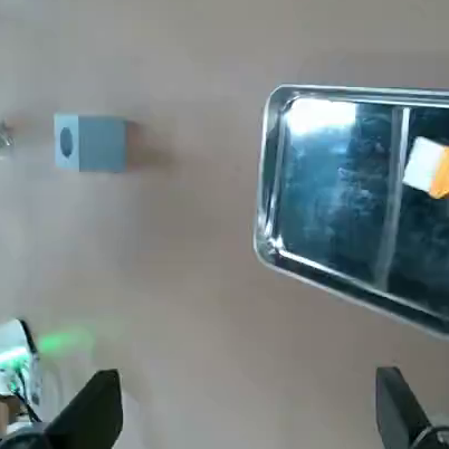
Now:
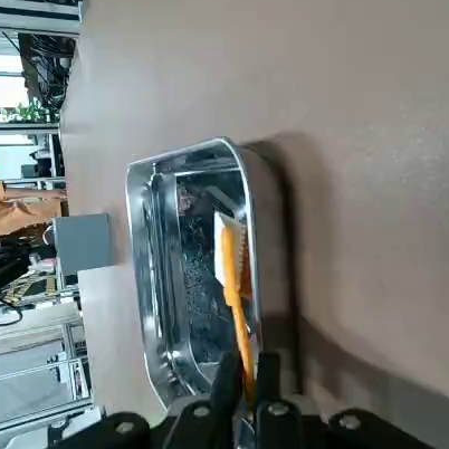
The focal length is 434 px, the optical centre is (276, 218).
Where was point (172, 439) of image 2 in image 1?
on the gripper
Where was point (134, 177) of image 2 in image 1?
[279, 94]
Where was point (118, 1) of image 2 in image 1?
out of view
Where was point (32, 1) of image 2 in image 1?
out of view
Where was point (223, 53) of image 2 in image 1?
out of view
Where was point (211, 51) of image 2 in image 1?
[440, 24]
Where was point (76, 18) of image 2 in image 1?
out of view
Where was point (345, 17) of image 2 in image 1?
out of view
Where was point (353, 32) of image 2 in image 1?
out of view
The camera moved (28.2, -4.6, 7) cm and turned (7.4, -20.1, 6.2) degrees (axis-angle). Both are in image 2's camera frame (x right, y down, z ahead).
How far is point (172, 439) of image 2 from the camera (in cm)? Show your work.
Same point in image 1: it moves with the camera, so can't triangulate
Depth ≈ 9.5 cm
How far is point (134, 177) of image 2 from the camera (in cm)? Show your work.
Same point in image 1: (279, 94)
Lens distortion: small
Without the rotation = (279, 94) rotated by (-7.4, 20.1, -6.2) degrees = (424, 140)
Parallax in x = 424 - 134 = 290 px
Pixels from centre = 424 - 276 = 148 px
Depth = (focal length · move right - pixels from centre · move ahead) / parallax = (434 · 28.2 - 148 · 7) / 290 = (12238.8 - 1036) / 290 = 11202.8 / 290 = 38.6 cm
